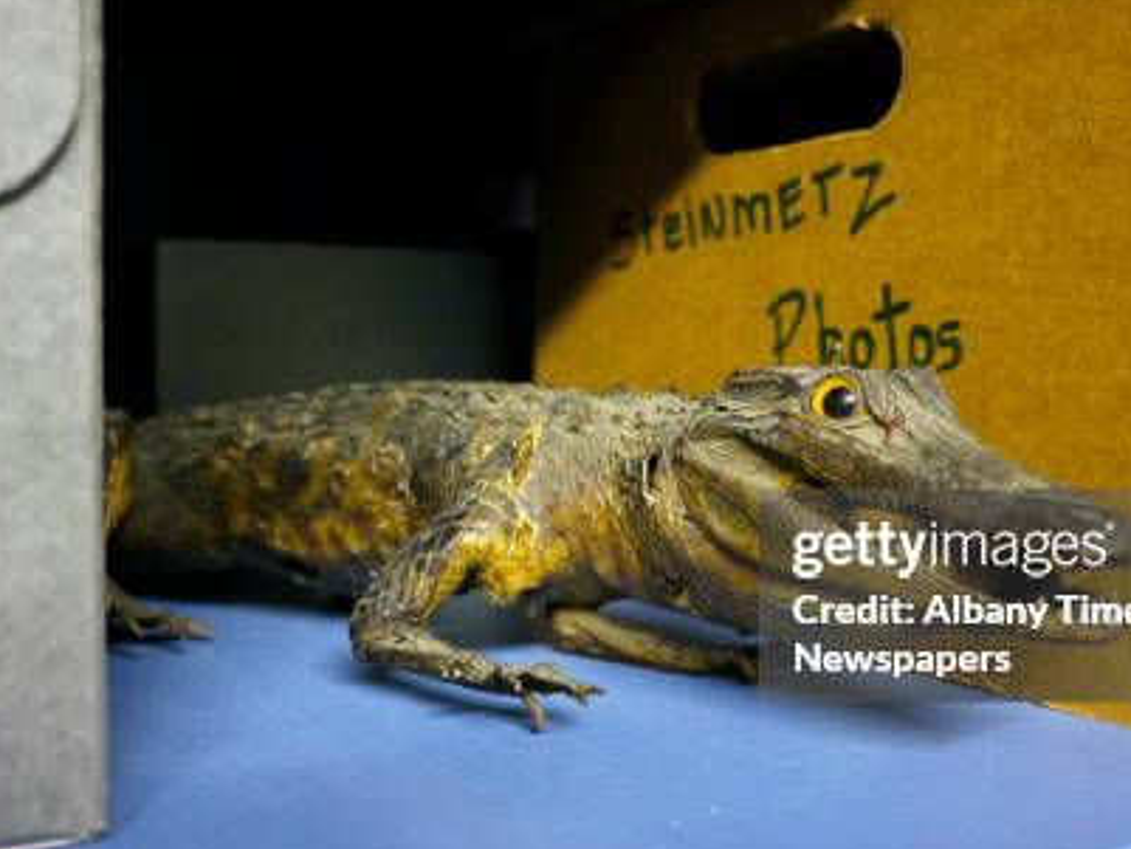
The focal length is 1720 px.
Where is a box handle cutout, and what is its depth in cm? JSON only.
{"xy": [802, 88], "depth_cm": 66.1}
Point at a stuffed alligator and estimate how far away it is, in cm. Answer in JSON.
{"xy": [531, 503], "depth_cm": 52.0}
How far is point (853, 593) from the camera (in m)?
0.459
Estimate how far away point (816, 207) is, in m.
0.550
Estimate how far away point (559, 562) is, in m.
0.526
